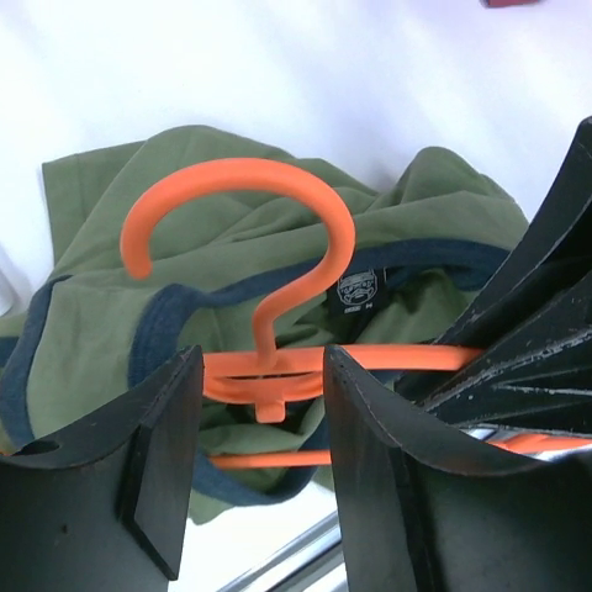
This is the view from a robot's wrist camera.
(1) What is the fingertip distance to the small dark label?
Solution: 15.0 cm
